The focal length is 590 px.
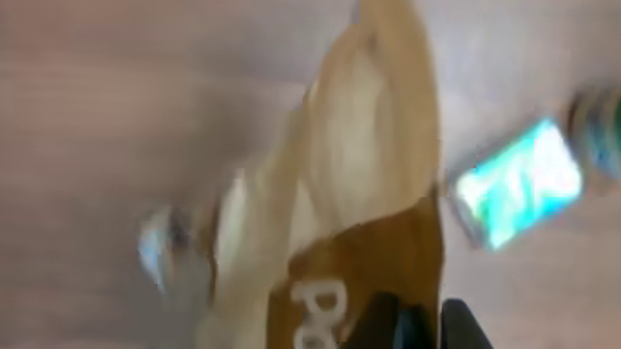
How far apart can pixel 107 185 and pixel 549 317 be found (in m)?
0.285

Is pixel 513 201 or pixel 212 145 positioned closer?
pixel 513 201

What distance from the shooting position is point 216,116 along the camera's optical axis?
36.7 centimetres

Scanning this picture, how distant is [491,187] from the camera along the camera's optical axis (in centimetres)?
34.3

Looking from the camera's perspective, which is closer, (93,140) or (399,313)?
(399,313)

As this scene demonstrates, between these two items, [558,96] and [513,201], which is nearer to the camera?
[513,201]

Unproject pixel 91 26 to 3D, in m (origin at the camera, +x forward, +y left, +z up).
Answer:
(0.365, 0.126, 0.088)

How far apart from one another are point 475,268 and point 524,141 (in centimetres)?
8.9

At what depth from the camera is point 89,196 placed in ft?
1.210

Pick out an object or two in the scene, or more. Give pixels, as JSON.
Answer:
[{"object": "pouch", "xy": [355, 156]}]

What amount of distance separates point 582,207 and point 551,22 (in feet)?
0.412

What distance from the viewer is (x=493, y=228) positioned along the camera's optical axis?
1.135 feet

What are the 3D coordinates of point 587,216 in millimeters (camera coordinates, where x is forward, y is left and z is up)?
(371, -184, -29)

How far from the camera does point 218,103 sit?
0.367 meters

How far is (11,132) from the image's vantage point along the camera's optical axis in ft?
1.205

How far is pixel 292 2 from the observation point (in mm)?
365

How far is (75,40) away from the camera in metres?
0.365

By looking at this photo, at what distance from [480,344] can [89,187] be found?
1.077 ft
